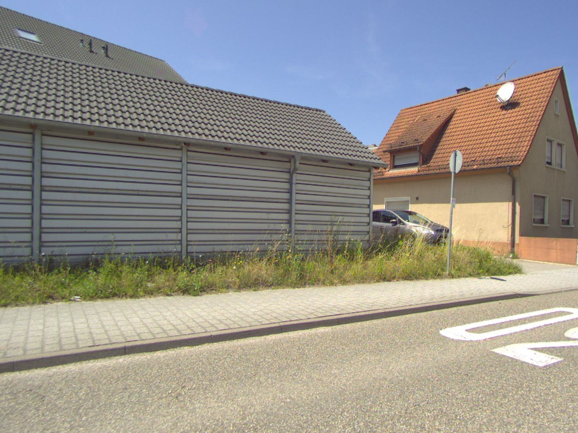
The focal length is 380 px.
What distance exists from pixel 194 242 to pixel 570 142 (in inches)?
855

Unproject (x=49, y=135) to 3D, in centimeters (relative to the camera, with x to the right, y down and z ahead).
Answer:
(-444, -144, 708)

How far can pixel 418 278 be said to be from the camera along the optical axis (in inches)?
369

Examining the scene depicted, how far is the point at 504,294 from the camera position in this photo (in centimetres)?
823

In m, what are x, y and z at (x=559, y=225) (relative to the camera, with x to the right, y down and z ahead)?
(14.22, 0.46, 20.34)

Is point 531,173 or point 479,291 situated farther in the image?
point 531,173

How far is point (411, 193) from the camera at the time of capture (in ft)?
69.8

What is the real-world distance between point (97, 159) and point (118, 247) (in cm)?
171

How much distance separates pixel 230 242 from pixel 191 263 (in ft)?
4.42

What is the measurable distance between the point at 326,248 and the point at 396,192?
46.7 feet

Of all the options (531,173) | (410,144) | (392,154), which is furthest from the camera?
(392,154)

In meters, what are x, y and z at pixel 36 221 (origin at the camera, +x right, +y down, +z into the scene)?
(-4.66, 0.08, 7.03)

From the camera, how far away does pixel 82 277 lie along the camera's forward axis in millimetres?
6606

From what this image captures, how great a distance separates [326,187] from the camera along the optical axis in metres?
10.4

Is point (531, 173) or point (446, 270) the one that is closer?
point (446, 270)

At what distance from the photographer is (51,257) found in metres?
6.68

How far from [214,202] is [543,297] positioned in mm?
7439

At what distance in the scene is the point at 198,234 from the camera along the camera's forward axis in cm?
854

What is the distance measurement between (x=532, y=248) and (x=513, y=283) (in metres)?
8.49

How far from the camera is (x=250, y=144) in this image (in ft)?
28.4

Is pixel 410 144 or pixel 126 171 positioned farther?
pixel 410 144

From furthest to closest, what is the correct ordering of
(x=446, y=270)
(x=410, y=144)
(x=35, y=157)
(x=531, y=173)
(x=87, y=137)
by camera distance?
(x=410, y=144) → (x=531, y=173) → (x=446, y=270) → (x=87, y=137) → (x=35, y=157)

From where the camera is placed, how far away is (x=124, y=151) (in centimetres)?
780
